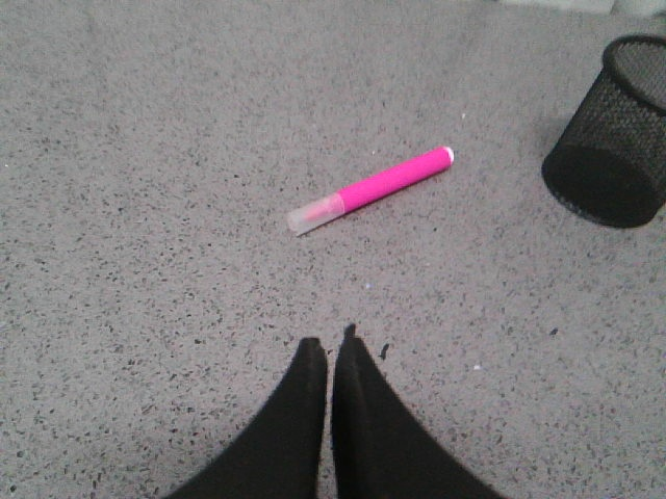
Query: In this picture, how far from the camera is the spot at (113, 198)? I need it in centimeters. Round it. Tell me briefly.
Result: The depth is 31 cm.
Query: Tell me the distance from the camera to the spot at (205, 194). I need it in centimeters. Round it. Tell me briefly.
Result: It's roughly 32 cm from the lens.
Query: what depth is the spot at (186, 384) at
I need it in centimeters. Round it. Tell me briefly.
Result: 25 cm from the camera.
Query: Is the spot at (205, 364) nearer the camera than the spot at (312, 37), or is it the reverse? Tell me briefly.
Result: the spot at (205, 364)
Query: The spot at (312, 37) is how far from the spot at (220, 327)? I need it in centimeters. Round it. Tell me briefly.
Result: Straight line: 29 cm.
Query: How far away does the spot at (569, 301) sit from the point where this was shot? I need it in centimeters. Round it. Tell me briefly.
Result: It's roughly 30 cm from the lens.
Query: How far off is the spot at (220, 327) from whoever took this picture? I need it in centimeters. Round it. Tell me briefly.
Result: 27 cm.
